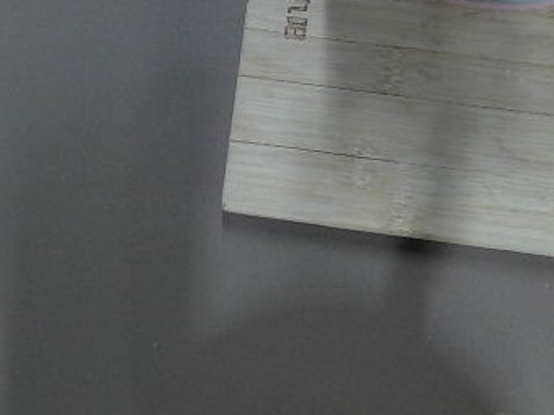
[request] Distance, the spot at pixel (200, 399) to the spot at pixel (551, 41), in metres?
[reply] 0.238
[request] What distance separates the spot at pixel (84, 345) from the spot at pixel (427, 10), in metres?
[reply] 0.230
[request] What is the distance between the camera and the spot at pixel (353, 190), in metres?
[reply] 0.358
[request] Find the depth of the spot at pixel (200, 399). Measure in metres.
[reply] 0.369
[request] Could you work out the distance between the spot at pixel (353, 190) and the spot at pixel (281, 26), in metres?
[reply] 0.085
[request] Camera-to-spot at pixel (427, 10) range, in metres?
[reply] 0.355
